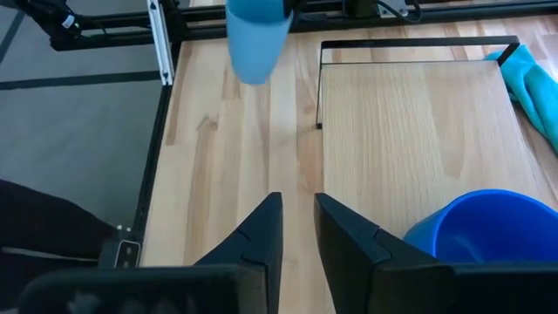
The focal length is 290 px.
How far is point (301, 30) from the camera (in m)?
0.55
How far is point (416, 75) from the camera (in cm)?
32.2
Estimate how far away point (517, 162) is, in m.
0.27
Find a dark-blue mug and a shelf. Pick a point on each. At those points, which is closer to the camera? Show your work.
Dark-blue mug: pixel (484, 228), depth ≈ 20.5 cm
Shelf: pixel (401, 131), depth ≈ 29.6 cm
Depths: 20.5 < 29.6
Closer: dark-blue mug
